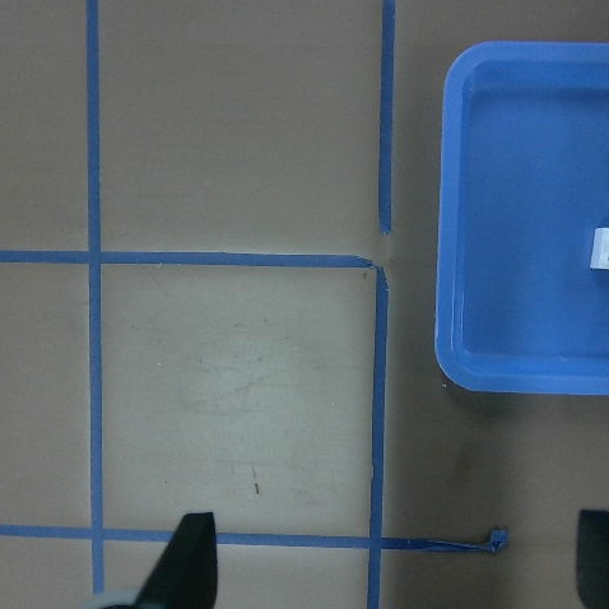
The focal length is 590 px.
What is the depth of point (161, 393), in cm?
50.1
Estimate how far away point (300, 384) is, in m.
0.497
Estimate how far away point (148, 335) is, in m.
0.498
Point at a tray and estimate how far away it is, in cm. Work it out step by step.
Location: (542, 164)
Opposite edges: (595, 394), (603, 43)
Apparent size = √((603 - 595)² + (394 - 43)²) = 351 px
Actual size ≈ 26.4 cm
Depth = focal length · actual size / apparent size = 590 · 26.4 / 351 = 44.4 cm
